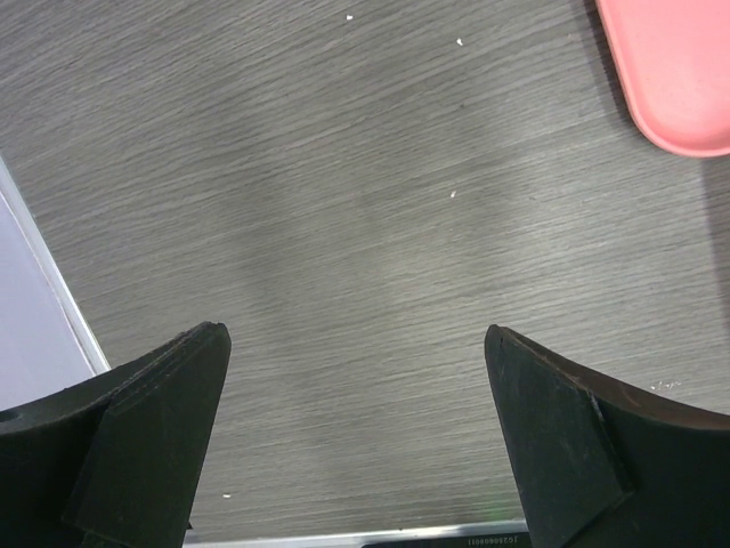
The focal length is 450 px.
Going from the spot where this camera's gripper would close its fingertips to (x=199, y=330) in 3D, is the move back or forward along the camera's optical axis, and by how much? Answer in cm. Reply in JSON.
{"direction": "back", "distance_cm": 1.8}

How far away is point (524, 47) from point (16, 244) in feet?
1.179

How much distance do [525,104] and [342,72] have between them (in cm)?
9.2

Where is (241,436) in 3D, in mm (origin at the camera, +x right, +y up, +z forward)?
(-89, -114, 318)

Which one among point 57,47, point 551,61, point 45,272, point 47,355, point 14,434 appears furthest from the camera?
point 47,355

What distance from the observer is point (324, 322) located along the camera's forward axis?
10.82 inches

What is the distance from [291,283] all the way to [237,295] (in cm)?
3.8

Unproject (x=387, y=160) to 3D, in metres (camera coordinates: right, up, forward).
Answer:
(0.011, 0.061, 0.237)

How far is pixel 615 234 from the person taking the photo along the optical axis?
0.224 metres

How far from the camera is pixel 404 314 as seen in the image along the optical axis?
0.262m

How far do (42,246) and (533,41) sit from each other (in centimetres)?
32.8

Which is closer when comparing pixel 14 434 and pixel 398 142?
pixel 14 434

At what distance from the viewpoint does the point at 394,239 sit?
249 millimetres

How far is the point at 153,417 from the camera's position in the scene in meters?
0.095

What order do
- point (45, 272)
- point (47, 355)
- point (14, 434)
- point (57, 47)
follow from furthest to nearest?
point (47, 355) > point (45, 272) > point (57, 47) > point (14, 434)

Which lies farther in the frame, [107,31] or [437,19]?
[107,31]

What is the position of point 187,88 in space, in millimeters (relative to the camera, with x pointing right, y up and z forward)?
(-99, 105, 247)

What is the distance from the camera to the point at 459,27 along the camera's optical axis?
8.28 inches

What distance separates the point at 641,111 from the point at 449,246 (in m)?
0.107

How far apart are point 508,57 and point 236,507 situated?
1.156 feet

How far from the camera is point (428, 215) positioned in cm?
24.1

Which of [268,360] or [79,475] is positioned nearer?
[79,475]

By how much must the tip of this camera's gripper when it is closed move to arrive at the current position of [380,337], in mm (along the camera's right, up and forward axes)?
(12, -18, 121)

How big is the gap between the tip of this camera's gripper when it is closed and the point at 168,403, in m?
0.064

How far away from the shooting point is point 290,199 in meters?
0.255

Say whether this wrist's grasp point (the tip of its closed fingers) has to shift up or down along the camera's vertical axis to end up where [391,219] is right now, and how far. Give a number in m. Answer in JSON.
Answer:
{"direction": "up", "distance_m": 0.049}

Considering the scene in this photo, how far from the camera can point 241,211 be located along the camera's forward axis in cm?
26.4
